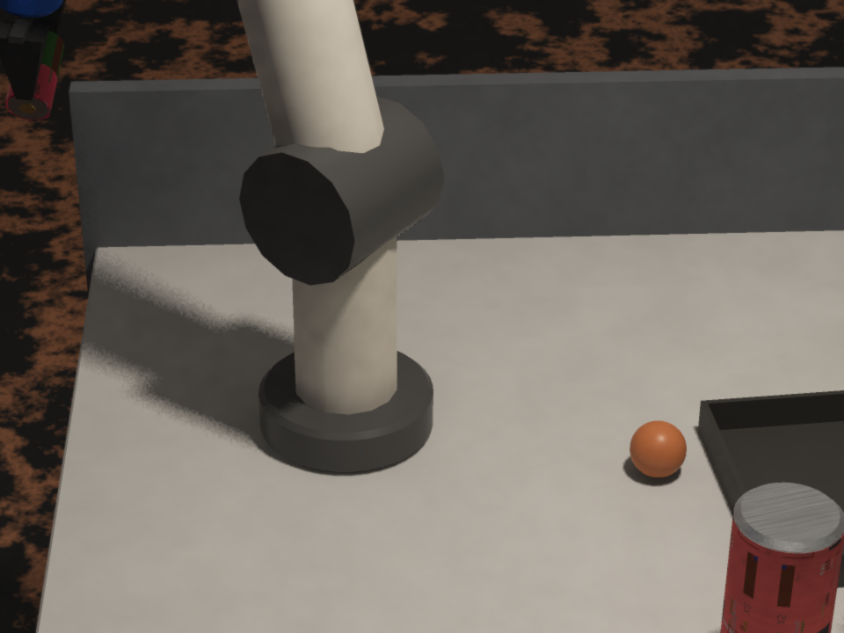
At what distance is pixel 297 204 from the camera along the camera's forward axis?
4.463 ft

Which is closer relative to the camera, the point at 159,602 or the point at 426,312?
the point at 159,602

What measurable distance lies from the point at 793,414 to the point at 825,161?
0.303 m

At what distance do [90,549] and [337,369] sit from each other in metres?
0.209

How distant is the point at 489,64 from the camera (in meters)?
3.792

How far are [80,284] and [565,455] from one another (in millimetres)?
1766

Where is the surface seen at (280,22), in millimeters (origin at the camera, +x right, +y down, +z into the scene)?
(-90, -188, 1322)

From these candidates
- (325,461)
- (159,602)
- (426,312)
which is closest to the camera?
(159,602)

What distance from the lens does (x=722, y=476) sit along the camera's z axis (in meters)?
1.441

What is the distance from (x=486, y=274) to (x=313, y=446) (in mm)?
304

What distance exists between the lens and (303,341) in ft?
4.726

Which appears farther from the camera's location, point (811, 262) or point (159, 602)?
point (811, 262)

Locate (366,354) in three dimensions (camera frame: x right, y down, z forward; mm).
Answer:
(-39, 27, 1435)

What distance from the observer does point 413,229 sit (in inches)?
68.15

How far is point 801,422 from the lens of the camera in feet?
4.938

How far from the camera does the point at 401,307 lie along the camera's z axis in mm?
1646

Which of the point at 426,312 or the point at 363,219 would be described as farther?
the point at 426,312

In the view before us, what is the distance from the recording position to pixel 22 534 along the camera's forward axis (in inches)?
102.66

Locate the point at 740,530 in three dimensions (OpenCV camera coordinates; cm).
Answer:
(18.7, 12.5, 121.4)

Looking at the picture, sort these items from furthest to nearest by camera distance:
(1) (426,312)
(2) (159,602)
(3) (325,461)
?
(1) (426,312) > (3) (325,461) > (2) (159,602)

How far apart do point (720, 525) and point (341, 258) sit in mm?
317

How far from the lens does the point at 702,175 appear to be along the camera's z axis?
171.9 cm

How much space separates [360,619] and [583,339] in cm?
37.1
